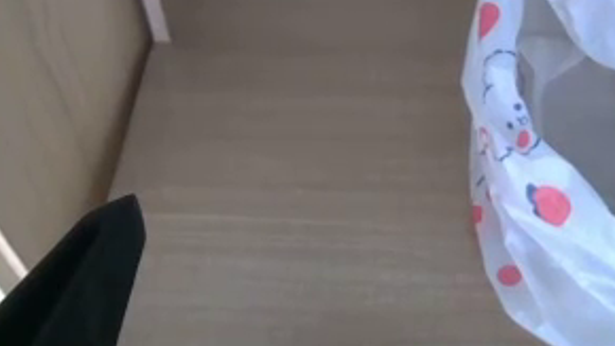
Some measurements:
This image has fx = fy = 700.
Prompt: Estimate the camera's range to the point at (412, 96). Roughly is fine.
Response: 25 inches

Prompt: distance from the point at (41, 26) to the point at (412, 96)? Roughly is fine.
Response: 12 inches

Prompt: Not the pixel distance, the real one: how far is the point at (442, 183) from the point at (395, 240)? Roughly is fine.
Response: 3 inches

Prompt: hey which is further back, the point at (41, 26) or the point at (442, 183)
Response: The point at (442, 183)

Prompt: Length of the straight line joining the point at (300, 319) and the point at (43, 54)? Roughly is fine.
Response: 10 inches

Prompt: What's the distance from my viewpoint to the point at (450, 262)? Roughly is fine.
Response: 20 inches

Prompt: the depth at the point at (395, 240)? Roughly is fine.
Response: 21 inches

